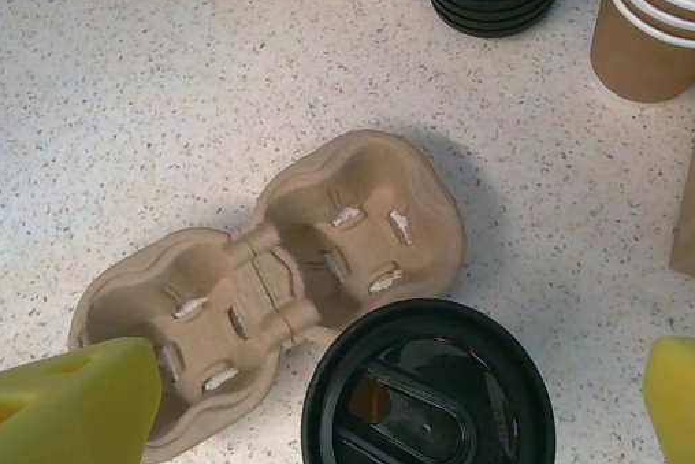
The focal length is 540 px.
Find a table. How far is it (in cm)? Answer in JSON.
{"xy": [77, 118], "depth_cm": 37.8}
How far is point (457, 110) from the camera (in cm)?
35.3
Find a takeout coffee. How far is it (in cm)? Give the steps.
Pixel: (428, 404)
Endpoints: (308, 394), (547, 394)
Size in pixels = 547 - 308 = 239 px
Physical size ≈ 8.4 cm
Depth = focal length * physical size / size in pixels = 540 * 8.4 / 239 = 19.0 cm
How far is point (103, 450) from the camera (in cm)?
7.8
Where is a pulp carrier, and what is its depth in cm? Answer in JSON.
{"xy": [272, 268], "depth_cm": 28.1}
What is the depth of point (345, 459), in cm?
17.6
